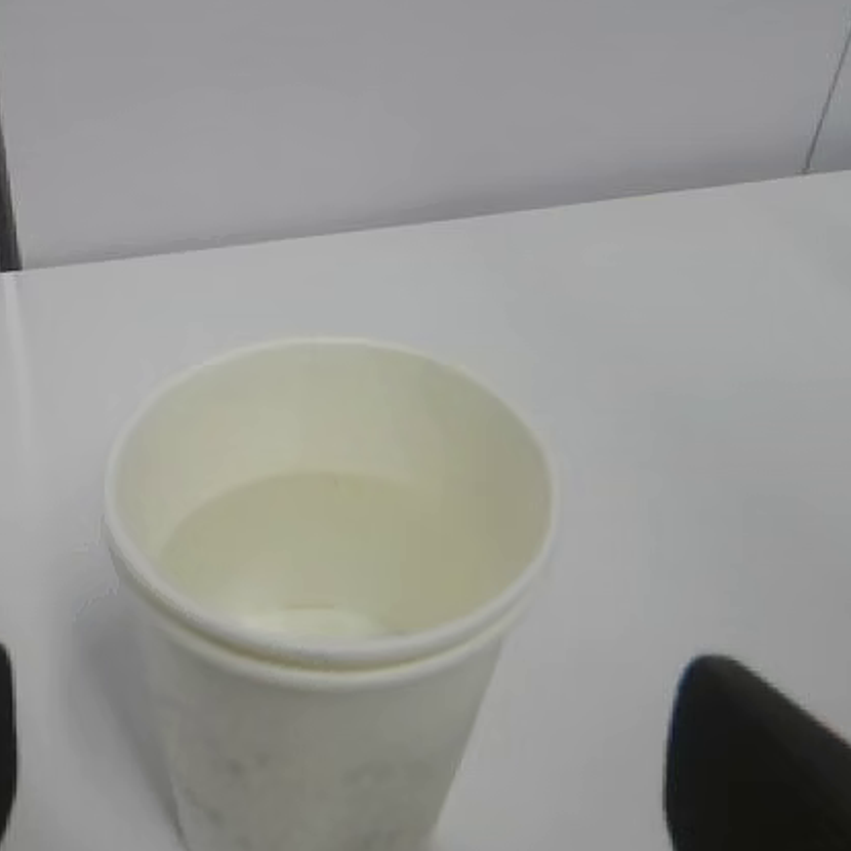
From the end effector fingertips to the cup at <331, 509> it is 7.9 cm.
